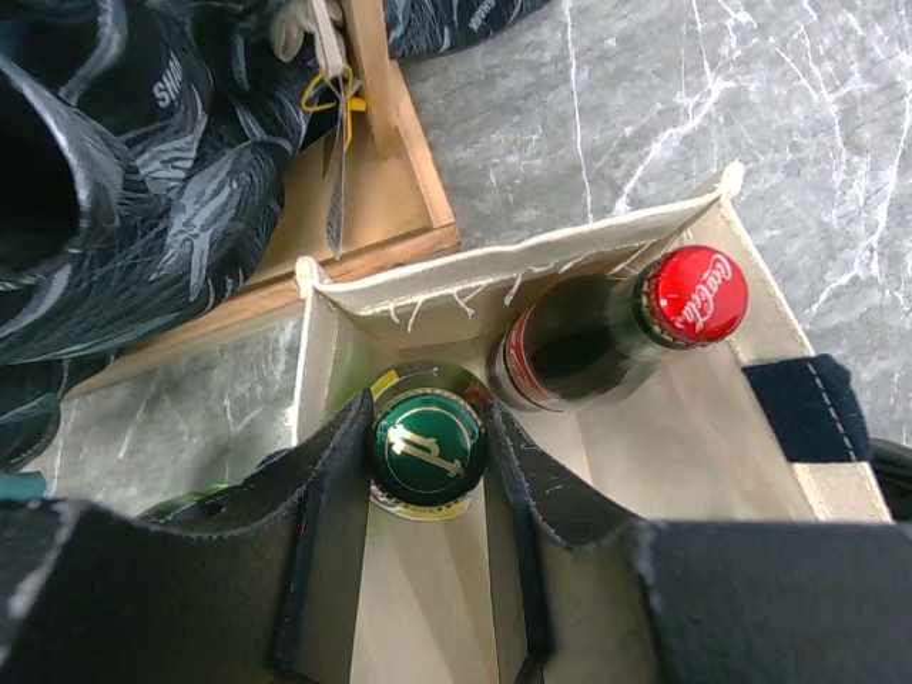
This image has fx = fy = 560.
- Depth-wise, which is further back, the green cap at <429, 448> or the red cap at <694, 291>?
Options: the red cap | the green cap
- the red cap
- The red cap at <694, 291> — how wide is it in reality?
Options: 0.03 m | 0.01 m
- 0.03 m
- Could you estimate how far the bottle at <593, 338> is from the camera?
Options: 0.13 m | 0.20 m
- 0.20 m
